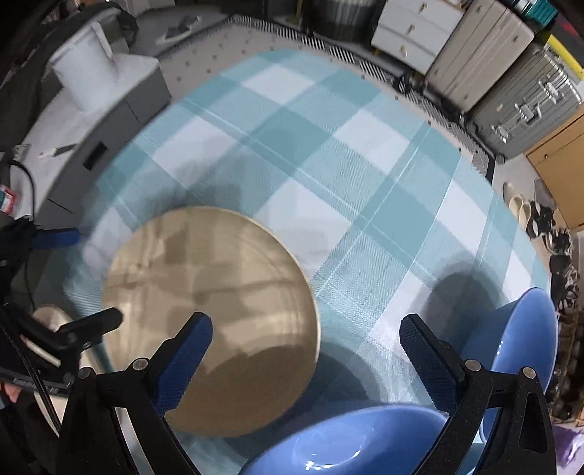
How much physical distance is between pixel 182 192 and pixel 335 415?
215 mm

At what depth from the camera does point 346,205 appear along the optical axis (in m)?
0.210

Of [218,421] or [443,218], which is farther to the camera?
[443,218]

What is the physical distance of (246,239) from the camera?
0.584 ft

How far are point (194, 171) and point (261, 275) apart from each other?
12.3cm

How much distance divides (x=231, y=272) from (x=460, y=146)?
3.796 ft

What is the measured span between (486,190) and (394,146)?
0.160m

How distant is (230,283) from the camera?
17.8cm

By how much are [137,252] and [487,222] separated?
393mm

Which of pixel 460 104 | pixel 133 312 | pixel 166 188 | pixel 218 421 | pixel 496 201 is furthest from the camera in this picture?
pixel 460 104

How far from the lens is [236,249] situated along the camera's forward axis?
0.181 m

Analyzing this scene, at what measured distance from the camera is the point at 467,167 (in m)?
0.241

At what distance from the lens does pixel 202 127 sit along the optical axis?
8.77 inches

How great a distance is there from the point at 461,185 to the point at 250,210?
25.6 centimetres

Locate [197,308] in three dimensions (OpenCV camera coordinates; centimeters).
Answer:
(-7.9, 5.7, 17.3)

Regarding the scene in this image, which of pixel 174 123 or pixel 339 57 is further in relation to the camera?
pixel 339 57

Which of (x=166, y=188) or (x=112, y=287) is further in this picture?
(x=166, y=188)

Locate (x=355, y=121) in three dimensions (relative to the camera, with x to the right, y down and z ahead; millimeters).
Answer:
(72, -136, 239)

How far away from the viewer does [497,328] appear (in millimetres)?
126

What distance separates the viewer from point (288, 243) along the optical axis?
197 millimetres

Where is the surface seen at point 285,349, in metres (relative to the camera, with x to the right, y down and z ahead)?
(-0.006, 0.086, 0.164)

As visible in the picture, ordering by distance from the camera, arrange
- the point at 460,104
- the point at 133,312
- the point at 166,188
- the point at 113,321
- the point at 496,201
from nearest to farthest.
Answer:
the point at 113,321, the point at 133,312, the point at 166,188, the point at 496,201, the point at 460,104

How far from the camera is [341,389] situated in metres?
0.167
